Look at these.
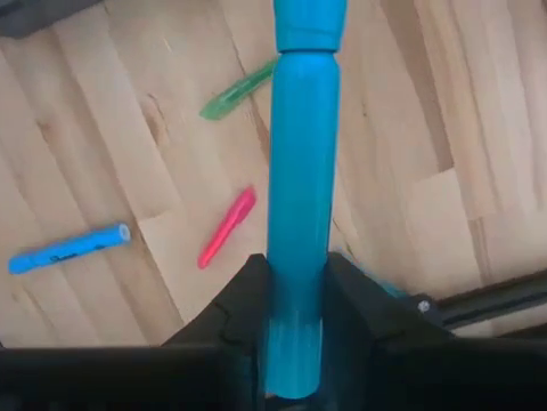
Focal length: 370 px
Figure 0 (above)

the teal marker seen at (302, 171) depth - 91 mm.
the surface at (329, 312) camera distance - 88 mm.
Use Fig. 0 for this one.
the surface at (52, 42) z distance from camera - 292 mm.
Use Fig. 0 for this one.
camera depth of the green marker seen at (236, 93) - 297 mm.
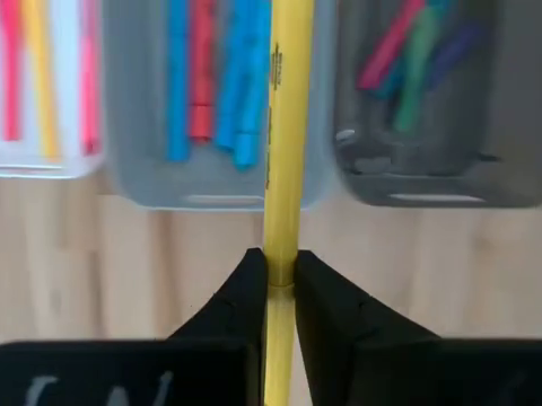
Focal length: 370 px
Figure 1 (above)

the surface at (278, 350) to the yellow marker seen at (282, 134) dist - 56 mm.
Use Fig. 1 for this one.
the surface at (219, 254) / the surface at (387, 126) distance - 173 mm.
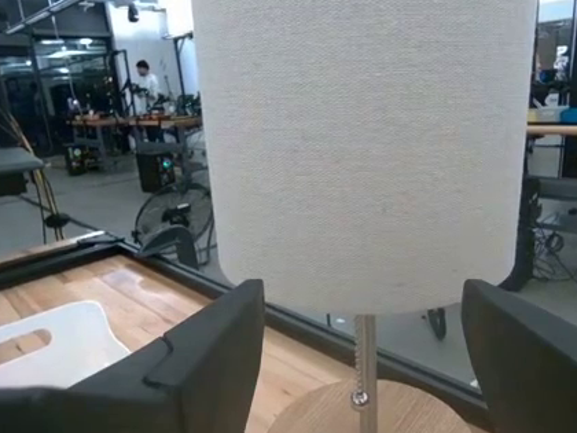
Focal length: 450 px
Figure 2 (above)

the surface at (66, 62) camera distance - 4752 mm.
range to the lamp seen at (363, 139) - 177 mm.
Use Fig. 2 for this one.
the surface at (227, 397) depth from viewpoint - 76 mm.
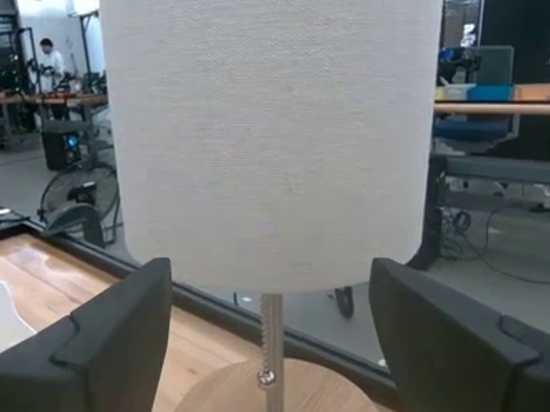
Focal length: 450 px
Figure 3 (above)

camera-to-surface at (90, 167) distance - 3171 mm.
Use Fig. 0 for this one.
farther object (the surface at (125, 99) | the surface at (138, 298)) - The surface at (138, 298).
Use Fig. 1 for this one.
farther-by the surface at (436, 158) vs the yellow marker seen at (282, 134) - 213 mm.
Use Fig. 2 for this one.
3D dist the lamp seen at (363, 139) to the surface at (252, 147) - 47 mm.
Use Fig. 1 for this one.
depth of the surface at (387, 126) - 294 mm.
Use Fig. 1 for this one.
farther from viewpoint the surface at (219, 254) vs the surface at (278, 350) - The surface at (219, 254).
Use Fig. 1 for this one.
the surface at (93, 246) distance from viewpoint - 310 mm.
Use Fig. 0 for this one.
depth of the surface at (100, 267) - 344 mm.
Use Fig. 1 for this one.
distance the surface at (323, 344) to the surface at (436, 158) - 265 mm.
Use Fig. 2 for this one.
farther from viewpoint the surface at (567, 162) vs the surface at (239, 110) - The surface at (567, 162).
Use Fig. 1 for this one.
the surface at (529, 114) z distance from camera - 259 mm.
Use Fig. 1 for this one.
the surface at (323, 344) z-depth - 75 mm.
